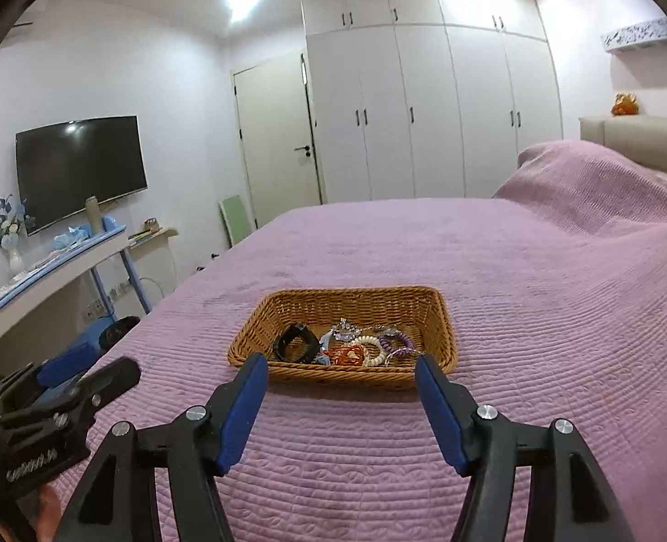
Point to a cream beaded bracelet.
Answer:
(374, 349)

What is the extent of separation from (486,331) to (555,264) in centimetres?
38.9

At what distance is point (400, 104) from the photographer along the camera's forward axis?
1815mm

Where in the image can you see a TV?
(80,169)

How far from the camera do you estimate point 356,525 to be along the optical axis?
0.171 m

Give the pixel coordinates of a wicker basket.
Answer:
(440,329)

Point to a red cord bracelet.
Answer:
[346,356]

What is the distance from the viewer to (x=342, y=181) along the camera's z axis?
218.5 centimetres

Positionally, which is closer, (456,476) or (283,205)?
(456,476)

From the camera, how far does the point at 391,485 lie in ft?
0.675

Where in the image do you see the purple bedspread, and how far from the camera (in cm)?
(549, 301), 43.0 cm

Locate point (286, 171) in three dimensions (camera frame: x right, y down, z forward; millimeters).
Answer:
(-488, -1032, 2767)

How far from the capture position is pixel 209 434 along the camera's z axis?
73mm

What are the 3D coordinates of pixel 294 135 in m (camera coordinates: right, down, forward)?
(-0.405, -1.369, 2.588)

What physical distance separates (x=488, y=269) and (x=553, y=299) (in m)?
0.187

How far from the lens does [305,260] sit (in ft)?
2.551

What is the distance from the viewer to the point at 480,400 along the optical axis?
280 mm

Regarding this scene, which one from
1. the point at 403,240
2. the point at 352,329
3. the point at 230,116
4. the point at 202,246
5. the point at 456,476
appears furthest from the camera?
the point at 230,116

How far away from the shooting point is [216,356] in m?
0.426

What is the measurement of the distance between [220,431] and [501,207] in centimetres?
145.8

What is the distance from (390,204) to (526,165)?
2.708ft

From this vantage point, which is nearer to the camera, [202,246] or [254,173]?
[202,246]

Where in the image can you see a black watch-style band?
[294,342]
